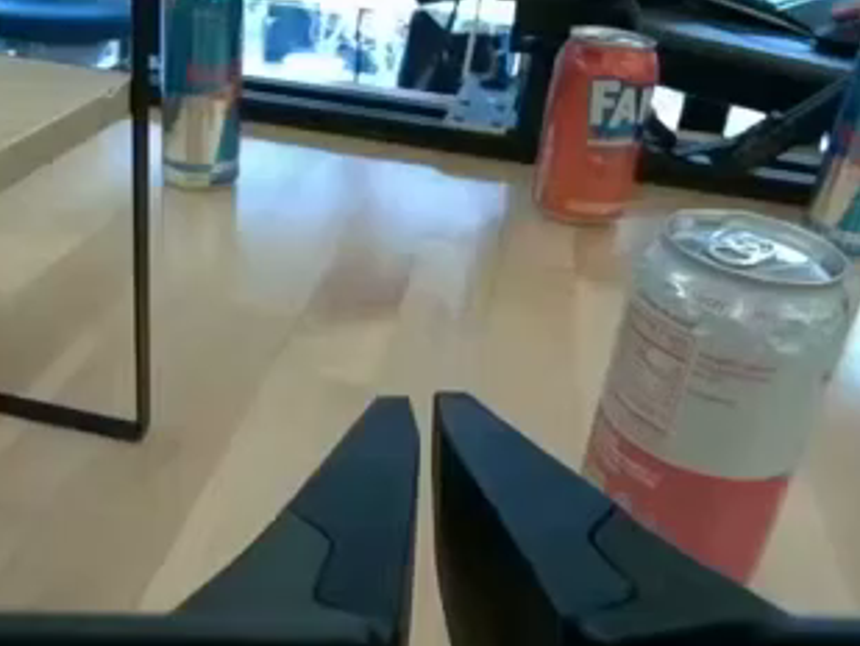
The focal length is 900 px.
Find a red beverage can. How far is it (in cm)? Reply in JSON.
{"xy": [608, 65], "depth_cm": 56.2}
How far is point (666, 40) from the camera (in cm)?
95.1
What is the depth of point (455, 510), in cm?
8.7
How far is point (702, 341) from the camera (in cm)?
26.4
